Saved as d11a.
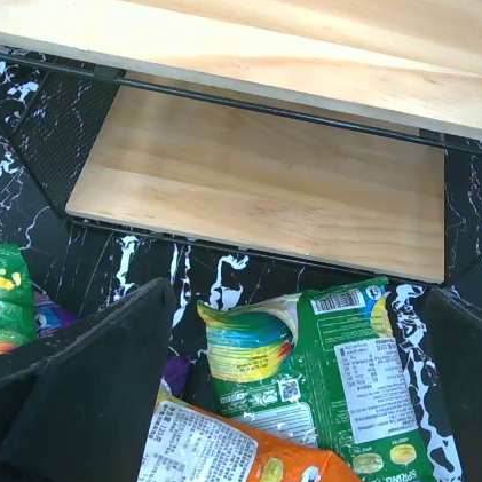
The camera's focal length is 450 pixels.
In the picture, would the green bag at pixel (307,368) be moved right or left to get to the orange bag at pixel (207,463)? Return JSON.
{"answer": "left"}
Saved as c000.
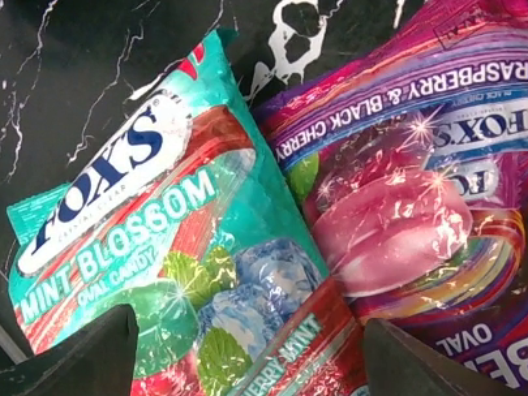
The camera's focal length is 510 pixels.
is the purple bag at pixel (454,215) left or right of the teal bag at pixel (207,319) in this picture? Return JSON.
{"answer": "right"}
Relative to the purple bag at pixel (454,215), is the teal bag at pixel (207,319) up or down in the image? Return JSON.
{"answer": "down"}
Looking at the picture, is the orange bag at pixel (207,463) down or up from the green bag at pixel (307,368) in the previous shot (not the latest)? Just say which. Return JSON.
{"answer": "down"}
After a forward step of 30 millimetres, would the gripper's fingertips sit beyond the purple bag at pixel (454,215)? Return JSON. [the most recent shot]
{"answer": true}
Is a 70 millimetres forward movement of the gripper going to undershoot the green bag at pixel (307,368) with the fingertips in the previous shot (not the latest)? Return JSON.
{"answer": false}
